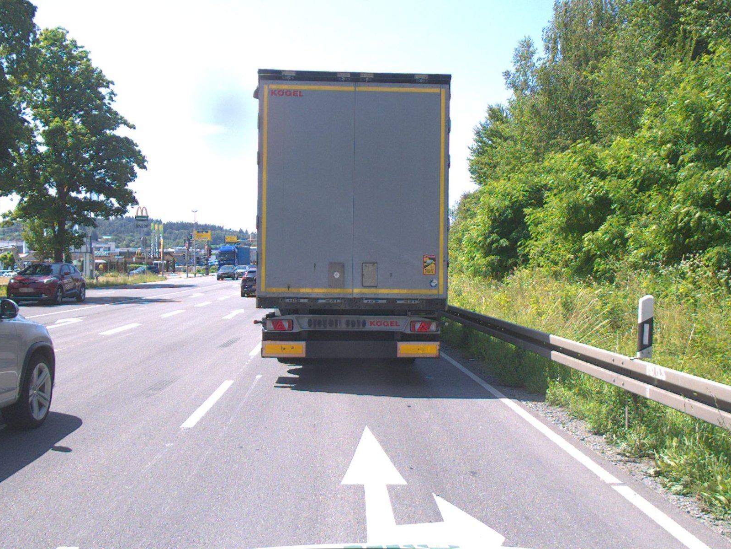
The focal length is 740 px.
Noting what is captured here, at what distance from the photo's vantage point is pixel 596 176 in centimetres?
2120

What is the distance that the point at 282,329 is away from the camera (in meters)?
9.74

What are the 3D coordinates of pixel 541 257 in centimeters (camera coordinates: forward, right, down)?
(2507, 597, -55)

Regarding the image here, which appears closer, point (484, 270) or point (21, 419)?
point (21, 419)

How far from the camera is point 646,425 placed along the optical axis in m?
6.53

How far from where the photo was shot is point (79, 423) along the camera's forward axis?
24.1 feet

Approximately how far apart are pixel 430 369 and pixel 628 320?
15.6 ft

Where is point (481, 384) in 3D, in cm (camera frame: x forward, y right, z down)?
(1003, 158, 143)

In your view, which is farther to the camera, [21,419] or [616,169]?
[616,169]

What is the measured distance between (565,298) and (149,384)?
10804 mm

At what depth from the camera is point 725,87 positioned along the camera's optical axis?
14616mm

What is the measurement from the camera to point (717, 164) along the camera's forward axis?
15154mm

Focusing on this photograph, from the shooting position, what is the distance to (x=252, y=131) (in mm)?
9443

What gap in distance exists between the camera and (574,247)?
80.5ft

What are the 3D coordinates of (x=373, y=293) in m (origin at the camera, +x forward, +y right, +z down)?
(9.76, 0.10, 0.24)

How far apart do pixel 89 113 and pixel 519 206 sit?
125 ft

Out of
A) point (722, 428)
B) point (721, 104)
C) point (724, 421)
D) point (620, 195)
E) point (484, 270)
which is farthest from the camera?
point (484, 270)

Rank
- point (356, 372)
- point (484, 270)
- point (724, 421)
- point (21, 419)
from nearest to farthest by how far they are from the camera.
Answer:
point (724, 421), point (21, 419), point (356, 372), point (484, 270)

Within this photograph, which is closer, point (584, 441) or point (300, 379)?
point (584, 441)

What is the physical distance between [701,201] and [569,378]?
25.4ft

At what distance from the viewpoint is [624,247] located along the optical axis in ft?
64.4

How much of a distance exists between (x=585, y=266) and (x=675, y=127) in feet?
19.1

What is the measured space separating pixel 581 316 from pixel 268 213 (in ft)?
30.0
